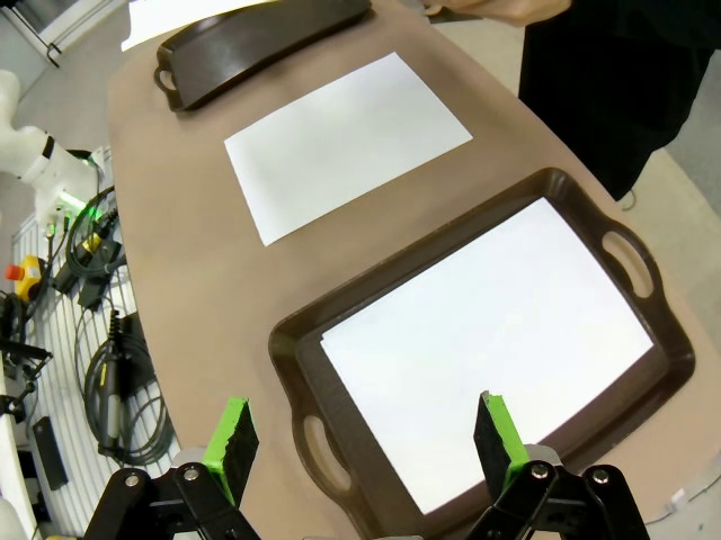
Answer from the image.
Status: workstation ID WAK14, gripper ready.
1. does pixel 61,458 exceed 50 inches in distance from the camera
(Y/N)
N.
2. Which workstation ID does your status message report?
The status message reports workstation ID WAK14.
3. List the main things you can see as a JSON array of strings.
["brown table", "brown trays", "white paper sheets", "white robot arm", "black cables", "red and yellow stop button", "person in dark clothing", "gripper fingers with green edges"]
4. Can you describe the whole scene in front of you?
I'm looking down at a brown tabletop with dark brown trays and white sheets of paper, one of the sheets lying directly on the table. My two gripper fingers with green edges are at the bottom of the view. On the left are a white robot arm and coiled black cables, and someone in dark clothing is at the top right.
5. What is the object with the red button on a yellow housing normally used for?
It is normally used to stop a machine quickly in an emergency.
